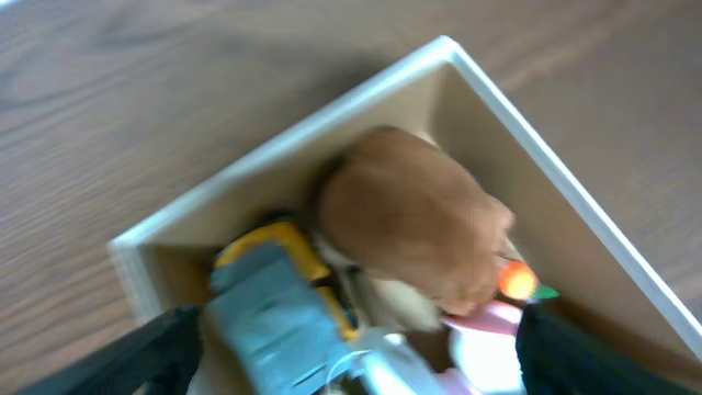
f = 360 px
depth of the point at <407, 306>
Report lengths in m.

approx. 0.240 meters

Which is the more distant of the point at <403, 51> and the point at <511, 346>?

the point at <403, 51>

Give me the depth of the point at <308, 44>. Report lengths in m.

approx. 0.301 meters

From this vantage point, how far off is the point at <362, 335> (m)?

approx. 0.198 meters

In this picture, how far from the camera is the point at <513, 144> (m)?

approx. 0.167 meters

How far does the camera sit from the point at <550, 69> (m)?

approx. 0.280 meters

